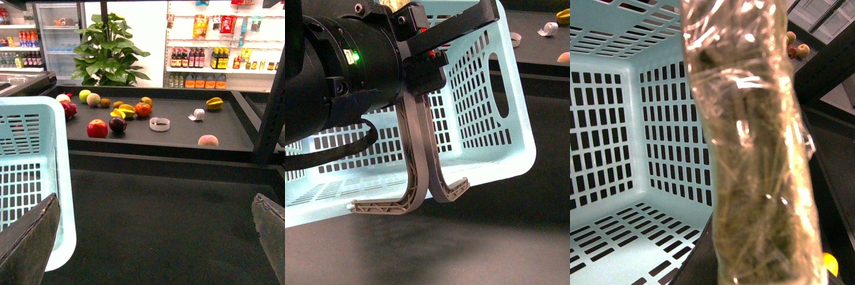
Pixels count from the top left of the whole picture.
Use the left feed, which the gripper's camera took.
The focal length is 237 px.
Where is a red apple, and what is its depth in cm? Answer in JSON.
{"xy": [97, 127], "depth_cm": 105.4}
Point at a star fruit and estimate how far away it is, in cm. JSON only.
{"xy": [214, 104], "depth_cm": 132.4}
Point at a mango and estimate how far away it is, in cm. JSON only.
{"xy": [126, 107], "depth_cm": 127.6}
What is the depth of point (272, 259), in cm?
8.6
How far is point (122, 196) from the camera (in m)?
0.732
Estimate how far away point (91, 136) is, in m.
1.067
